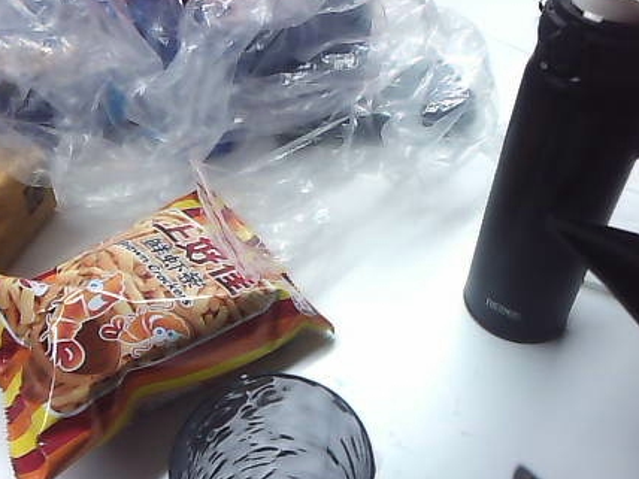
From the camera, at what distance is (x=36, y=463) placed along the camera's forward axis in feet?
1.00

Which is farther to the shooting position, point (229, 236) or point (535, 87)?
point (229, 236)

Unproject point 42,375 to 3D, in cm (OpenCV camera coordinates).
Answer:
(-13.1, 6.4, 32.1)

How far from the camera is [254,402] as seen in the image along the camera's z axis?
28.3 cm

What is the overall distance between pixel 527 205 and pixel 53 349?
0.25 meters

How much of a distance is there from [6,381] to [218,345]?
0.11 metres

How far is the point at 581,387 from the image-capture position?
398 millimetres

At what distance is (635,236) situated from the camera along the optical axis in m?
0.31

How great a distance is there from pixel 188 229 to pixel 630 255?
0.802 ft

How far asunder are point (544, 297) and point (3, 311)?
29.2 centimetres

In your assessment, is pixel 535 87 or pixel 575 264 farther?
pixel 575 264

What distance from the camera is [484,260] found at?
0.40 metres

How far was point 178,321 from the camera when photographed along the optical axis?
347 mm

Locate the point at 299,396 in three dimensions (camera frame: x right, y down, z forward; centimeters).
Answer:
(-0.8, 6.5, 28.2)

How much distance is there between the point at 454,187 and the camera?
52.5 cm

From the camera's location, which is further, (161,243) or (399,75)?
(399,75)

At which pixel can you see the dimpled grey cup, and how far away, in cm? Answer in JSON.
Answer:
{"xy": [272, 473], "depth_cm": 32.1}

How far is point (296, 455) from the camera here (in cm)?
31.2
